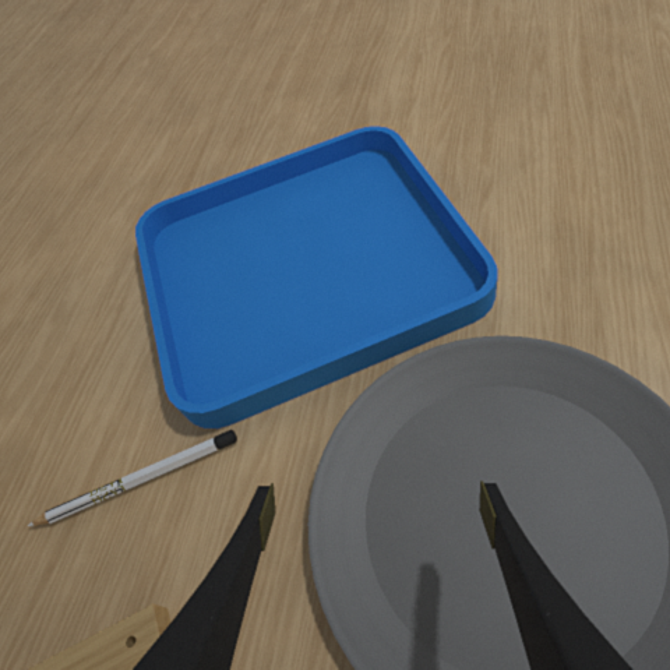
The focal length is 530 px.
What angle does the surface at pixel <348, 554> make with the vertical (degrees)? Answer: 68
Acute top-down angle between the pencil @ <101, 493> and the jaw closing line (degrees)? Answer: 22
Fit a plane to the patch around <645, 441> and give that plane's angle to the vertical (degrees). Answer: 68
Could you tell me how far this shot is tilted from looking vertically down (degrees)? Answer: 36
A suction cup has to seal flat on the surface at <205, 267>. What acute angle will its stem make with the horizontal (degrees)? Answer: 90
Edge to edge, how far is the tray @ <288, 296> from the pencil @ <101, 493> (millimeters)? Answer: 5
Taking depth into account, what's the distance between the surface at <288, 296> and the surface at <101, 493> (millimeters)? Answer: 136
